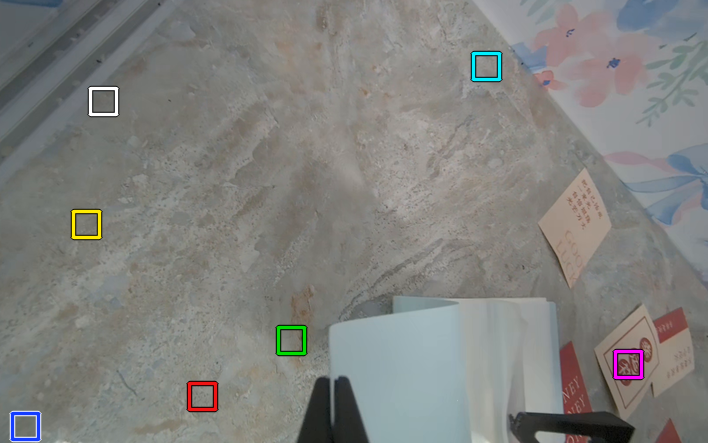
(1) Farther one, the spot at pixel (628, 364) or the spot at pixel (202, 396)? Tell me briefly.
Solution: My answer is the spot at pixel (628, 364).
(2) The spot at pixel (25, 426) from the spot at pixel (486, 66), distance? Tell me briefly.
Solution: Just about 49.8 centimeters.
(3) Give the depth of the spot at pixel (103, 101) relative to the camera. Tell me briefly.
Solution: 18.3 centimeters, roughly.
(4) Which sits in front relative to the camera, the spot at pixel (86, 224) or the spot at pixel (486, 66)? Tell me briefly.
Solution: Should be the spot at pixel (86, 224).
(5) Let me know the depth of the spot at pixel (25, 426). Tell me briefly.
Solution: Somewhere near 14.9 centimeters.
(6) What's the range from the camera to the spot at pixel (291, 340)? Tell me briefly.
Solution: That's 22.2 centimeters.
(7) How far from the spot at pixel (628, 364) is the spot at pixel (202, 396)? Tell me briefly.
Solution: I get 53.8 centimeters.
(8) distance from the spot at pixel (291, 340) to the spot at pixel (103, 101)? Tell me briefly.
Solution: approx 20.3 centimeters
